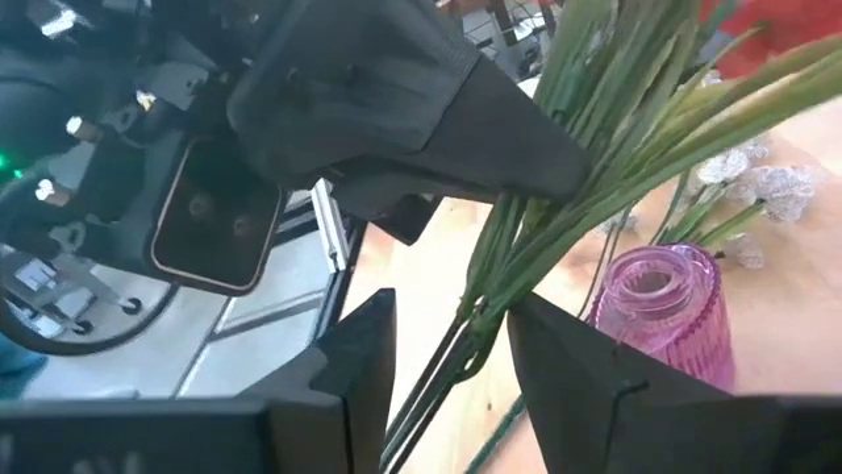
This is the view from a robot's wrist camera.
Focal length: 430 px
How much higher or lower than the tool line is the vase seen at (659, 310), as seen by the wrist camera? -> down 3.1 cm
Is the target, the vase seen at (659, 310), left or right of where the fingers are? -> right
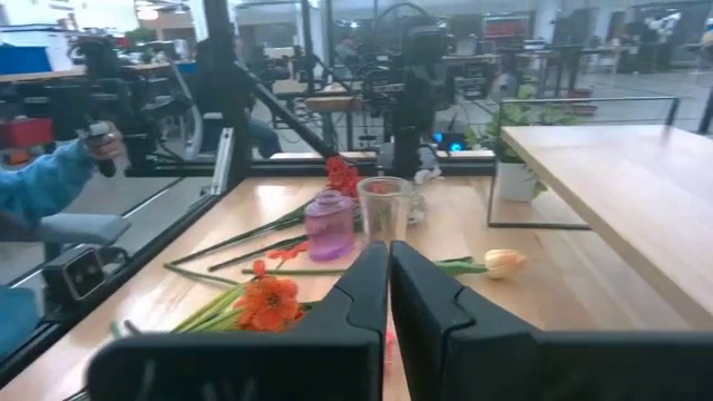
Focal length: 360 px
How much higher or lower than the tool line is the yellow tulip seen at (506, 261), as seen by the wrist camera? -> down 14.7 cm
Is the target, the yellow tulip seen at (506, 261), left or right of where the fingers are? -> right
